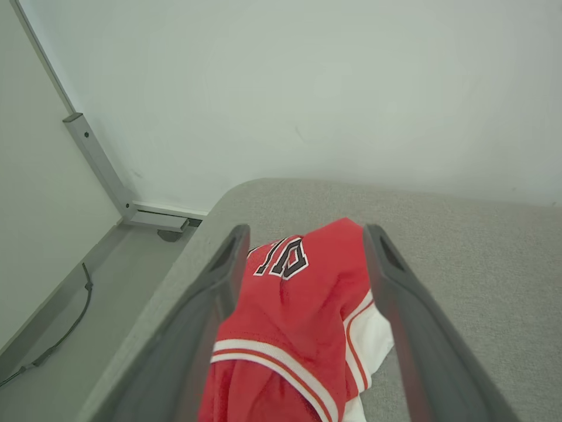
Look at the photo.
How far off is the grey metal frame leg at [105, 176] from whoever took this picture?
0.729 metres

Find the distance between the garment at [298, 316] and the camera.
0.224 metres

For this image, determine the depth of the surface at [470, 132].
0.467 metres

